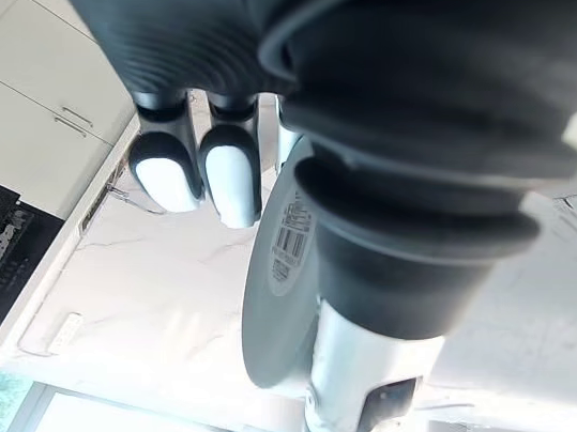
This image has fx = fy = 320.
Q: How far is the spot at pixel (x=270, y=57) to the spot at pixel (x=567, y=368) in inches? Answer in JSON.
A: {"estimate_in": 5.0}
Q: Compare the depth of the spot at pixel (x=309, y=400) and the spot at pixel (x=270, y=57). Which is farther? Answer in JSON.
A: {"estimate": "spot at pixel (x=309, y=400)"}
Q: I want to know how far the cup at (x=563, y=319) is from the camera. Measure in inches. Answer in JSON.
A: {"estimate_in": 3.8}
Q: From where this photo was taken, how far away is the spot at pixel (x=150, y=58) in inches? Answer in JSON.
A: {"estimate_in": 2.9}
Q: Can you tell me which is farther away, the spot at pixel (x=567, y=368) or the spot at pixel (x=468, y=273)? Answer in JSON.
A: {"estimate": "spot at pixel (x=567, y=368)"}
